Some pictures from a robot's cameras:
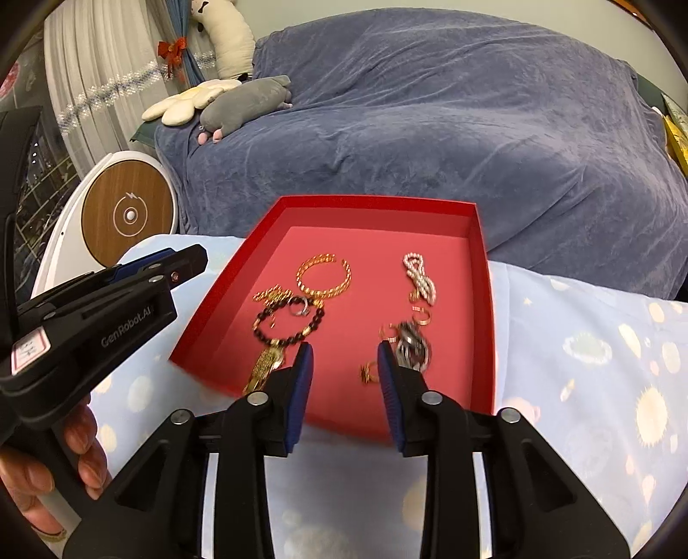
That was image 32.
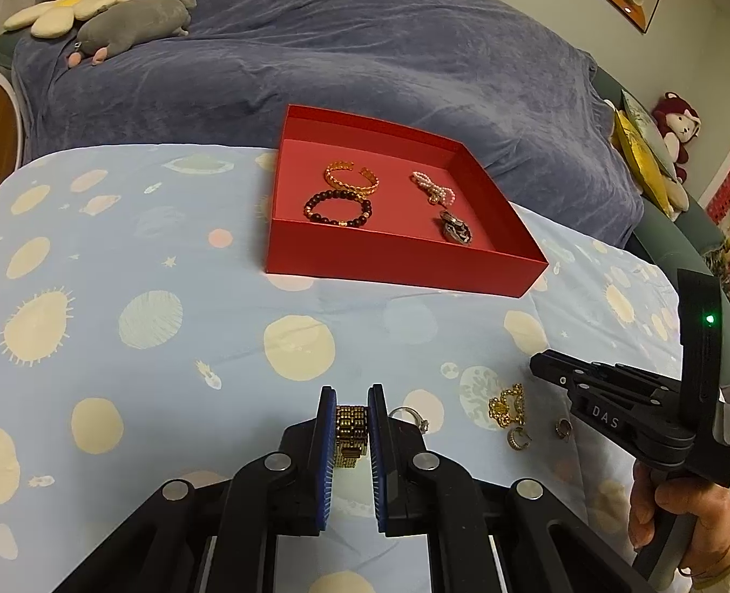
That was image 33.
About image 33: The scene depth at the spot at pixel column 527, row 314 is 29.5 cm.
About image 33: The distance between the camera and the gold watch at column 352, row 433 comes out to 11.0 cm.
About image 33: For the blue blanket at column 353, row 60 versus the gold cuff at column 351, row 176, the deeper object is the blue blanket.
